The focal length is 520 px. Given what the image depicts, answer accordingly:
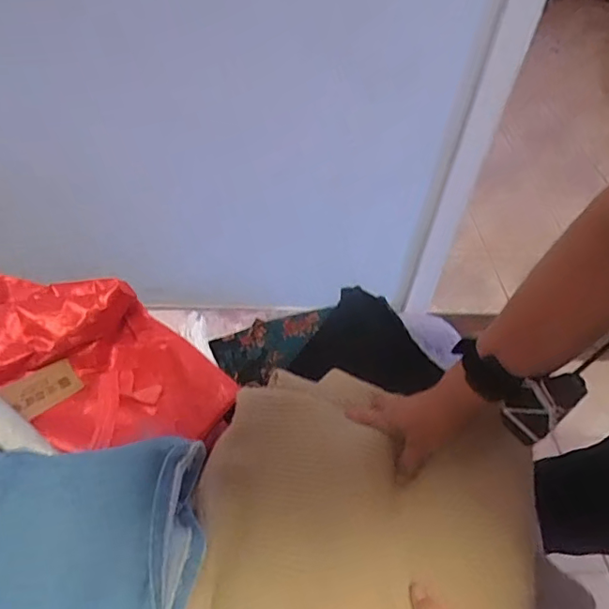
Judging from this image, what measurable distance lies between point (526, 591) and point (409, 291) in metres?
0.674

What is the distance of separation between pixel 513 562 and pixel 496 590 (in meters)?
0.029

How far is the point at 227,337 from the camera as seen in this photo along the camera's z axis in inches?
30.00

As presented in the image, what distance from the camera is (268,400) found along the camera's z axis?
0.599 metres

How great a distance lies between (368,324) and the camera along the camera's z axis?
756 mm

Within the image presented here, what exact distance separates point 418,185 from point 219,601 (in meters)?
0.971

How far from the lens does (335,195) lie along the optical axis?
44.17 inches

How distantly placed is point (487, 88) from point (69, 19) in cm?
58.1

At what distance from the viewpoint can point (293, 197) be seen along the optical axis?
1.100 m

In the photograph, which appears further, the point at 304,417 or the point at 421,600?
the point at 304,417

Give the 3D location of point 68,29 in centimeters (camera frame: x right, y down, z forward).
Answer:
(-23.8, -27.6, 53.0)

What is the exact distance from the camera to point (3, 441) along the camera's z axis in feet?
1.703

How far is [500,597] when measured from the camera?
439 millimetres

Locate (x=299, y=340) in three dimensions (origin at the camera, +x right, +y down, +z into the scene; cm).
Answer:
(-0.7, 5.1, 74.6)

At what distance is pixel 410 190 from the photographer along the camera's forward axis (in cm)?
119.8

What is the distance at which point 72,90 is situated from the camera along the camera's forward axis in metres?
0.677

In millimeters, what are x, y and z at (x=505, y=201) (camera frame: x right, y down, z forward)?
(680, -348, 1845)

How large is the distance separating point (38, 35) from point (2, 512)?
472 millimetres

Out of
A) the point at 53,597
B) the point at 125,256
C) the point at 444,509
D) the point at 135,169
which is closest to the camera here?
the point at 53,597

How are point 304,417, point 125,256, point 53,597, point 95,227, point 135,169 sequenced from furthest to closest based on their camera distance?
point 125,256 > point 95,227 > point 135,169 > point 304,417 > point 53,597

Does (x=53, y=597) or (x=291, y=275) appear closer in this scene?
(x=53, y=597)

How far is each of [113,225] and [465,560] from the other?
0.943 m

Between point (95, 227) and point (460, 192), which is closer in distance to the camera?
point (460, 192)
